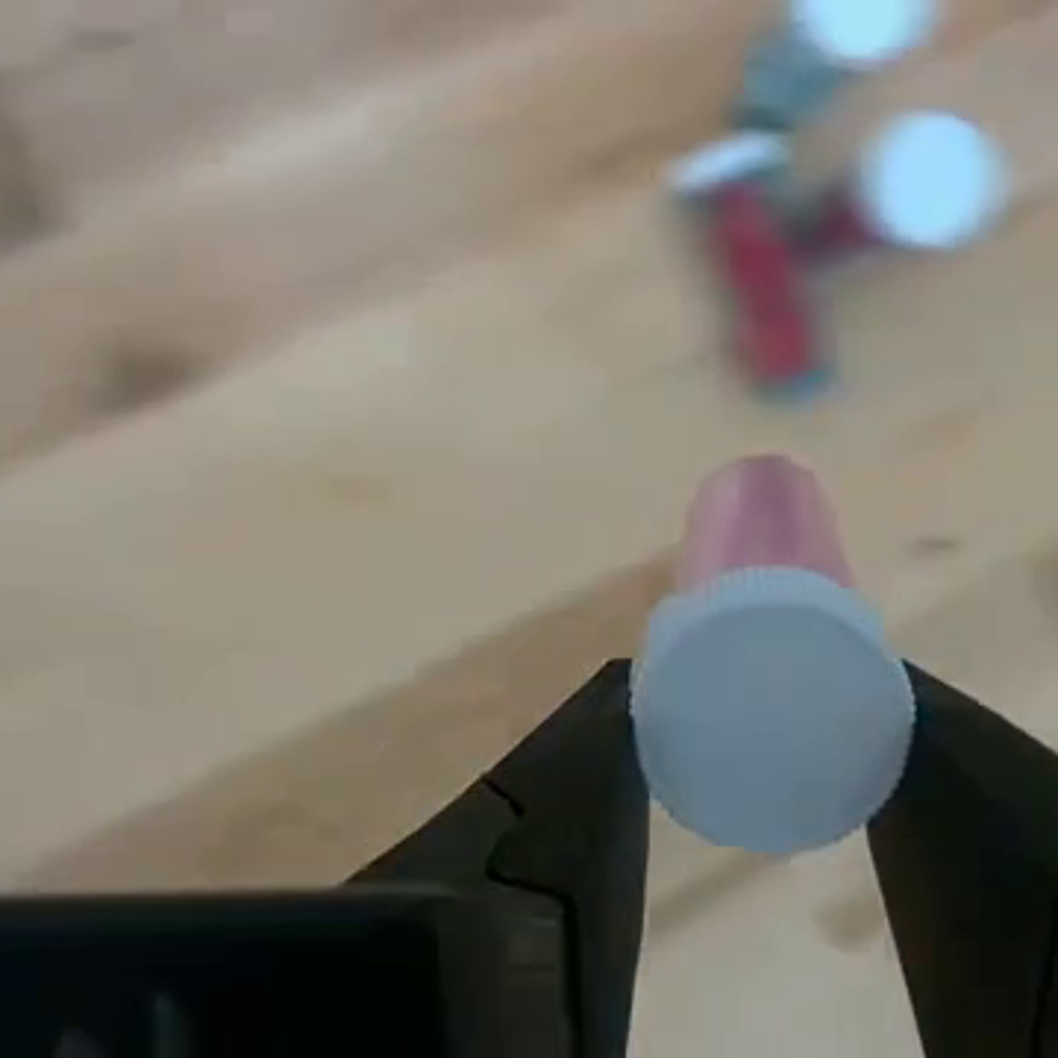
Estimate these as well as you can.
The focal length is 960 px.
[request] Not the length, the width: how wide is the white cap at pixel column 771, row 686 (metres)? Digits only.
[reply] 0.025
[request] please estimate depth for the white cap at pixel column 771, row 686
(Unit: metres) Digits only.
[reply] 0.085
